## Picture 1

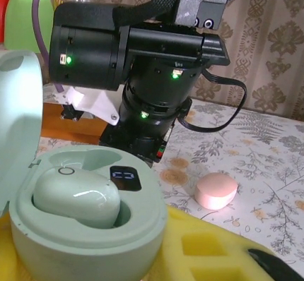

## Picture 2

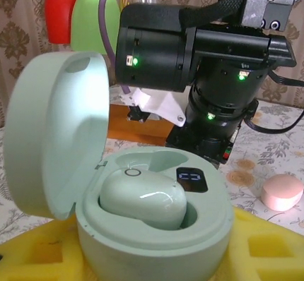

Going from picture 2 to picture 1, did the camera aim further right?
Yes.
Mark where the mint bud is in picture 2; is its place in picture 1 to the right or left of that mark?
Left.
